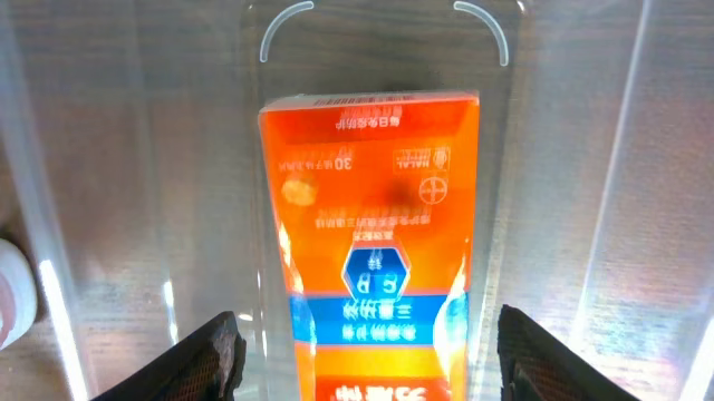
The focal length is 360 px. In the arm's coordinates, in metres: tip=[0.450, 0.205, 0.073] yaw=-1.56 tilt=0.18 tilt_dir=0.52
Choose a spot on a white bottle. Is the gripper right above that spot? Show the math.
White bottle: pixel (18, 294)
Going straight down, the gripper lands at: (369, 227)
Gap right in the picture: about -0.183 m
Gap up in the picture: about -0.041 m
Picture right, in the arm's axes = (cos(yaw), sin(yaw)) = (cos(-1.56), sin(-1.56)) = (0.011, -1.000)
Picture up, in the arm's axes = (-sin(yaw), cos(yaw)) = (1.000, 0.011)
Move = gap right * picture right + gap up * picture up = -0.183 * (0.011, -1.000) + (-0.041) * (1.000, 0.011) = (-0.043, 0.183) m
New position = tip + move = (0.450, 0.205) + (-0.043, 0.183) = (0.407, 0.388) m
Distance to move = sqrt((-0.043)^2 + 0.183^2) = 0.188 m
Lined up (within 0.02 m)? 0.188 >= 0.02, so no
